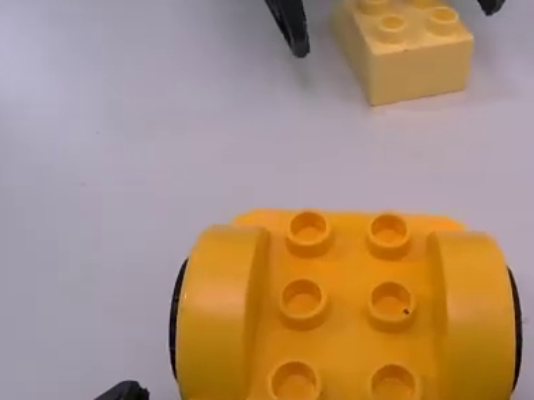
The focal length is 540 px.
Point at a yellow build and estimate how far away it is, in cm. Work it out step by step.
Position in the image: (345, 343)
Opposite edges: (177, 371), (515, 371)
Apparent size = 515 - 177 = 338 px
Actual size ≈ 5.3 cm
Depth = focal length × actual size / apparent size = 540 × 5.3 / 338 = 8.5 cm
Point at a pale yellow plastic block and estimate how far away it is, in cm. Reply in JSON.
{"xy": [405, 44], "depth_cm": 15.9}
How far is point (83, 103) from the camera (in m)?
0.171
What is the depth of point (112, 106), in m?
0.170
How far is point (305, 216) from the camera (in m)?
0.108
